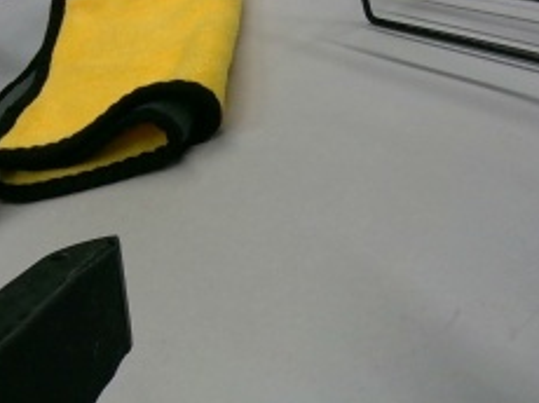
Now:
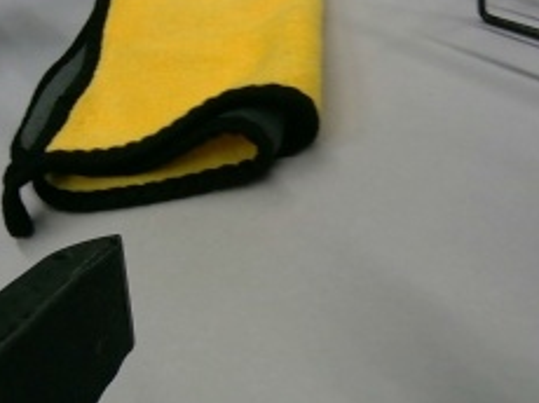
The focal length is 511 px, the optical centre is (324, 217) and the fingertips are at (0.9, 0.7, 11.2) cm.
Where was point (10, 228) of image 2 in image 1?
out of view
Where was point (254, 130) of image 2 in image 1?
[163, 119]
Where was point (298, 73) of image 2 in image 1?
[201, 71]
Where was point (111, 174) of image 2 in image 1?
[49, 167]
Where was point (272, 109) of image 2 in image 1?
[180, 102]
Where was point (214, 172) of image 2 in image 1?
[135, 159]
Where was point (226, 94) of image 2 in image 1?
[138, 90]
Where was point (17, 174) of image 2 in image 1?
out of view
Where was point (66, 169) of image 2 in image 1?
[11, 166]
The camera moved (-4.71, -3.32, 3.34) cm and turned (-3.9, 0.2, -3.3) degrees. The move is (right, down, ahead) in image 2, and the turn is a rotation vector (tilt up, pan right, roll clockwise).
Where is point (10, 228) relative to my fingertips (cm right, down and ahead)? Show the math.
Match in image 1: out of view, so can't triangulate
Depth by eye: about 23.0 cm
Right of the camera: about -14.3 cm
Down from the camera: about 0.5 cm
Offset = (right, down, depth) - fingertips = (-14.3, 0.5, 23.0) - (0.9, 0.7, 11.2) = (-15.2, -0.2, 11.8) cm
Would the fingertips close on that exact spot? no
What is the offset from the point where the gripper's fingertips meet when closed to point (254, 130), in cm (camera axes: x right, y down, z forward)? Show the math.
Match in image 1: (163, 119)
Lens distortion: small
With the camera's turn undone = (163, 119) rotated by (3.9, -0.2, 3.3) degrees = (165, 73)
Disparity in x = 165 - 254 = -89 px
Pixels from centre = 165 - 324 = -159 px
Depth = (focal length * move right - pixels from centre * move ahead) / disparity = (511 * (-4.71) - (-159) * 3.34) / (-89) = (-2406.81 - (-531.06)) / (-89) = -1875.75 / (-89) = 21.1 cm
Right of the camera = (x - centre x) * depth / focal length = (254 - 324) * 21.1 / 511 = -2.9 cm
Down from the camera = (y - centre y) * depth / focal length = (130 - 217) * 21.1 / 511 = -3.6 cm
Offset = (right, down, depth) - fingertips = (-2.9, -3.6, 21.1) - (0.9, 0.7, 11.2) = (-3.8, -4.3, 9.9) cm
Would the fingertips close on that exact spot? no
